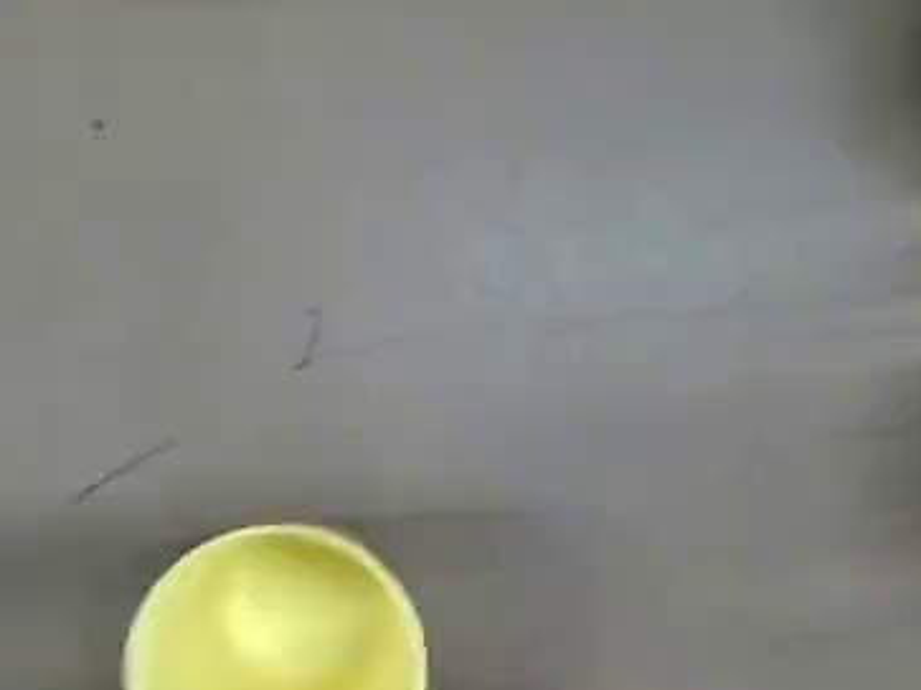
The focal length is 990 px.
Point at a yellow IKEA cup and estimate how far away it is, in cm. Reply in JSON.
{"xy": [277, 653], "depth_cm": 33.1}
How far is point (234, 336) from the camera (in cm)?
32.5
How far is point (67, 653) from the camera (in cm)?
33.2
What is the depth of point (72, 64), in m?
0.316
